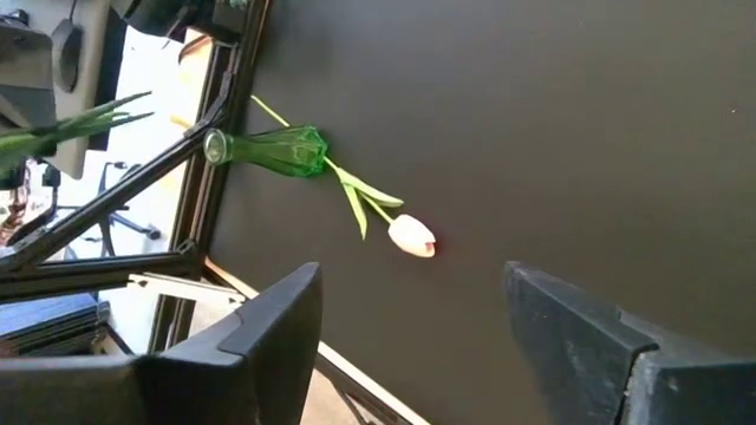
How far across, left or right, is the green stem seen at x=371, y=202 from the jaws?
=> It's 27 mm left.
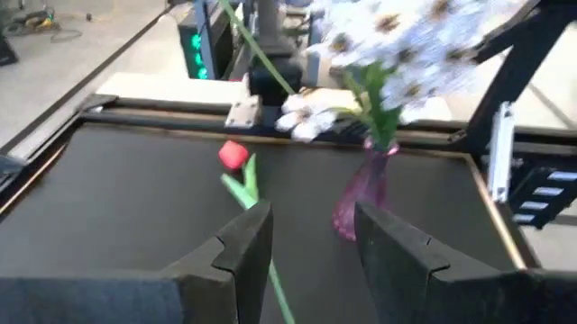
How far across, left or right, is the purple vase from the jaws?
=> It's 79 mm right.
